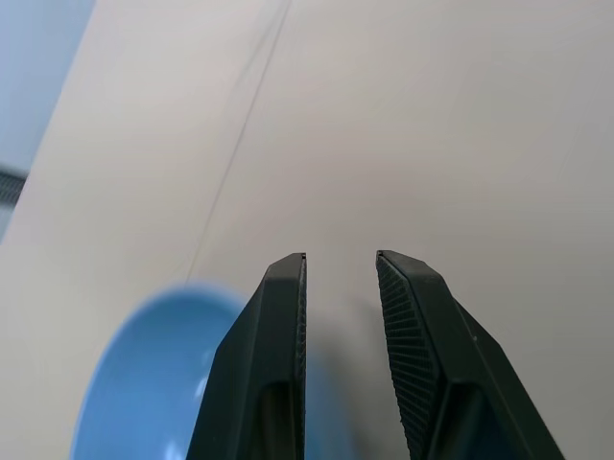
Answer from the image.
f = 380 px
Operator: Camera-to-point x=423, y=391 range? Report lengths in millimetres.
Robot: 65
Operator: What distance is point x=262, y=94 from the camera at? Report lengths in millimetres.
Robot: 253
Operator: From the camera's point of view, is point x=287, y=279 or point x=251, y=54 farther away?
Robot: point x=251, y=54
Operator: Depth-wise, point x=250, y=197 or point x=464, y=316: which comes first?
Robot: point x=464, y=316
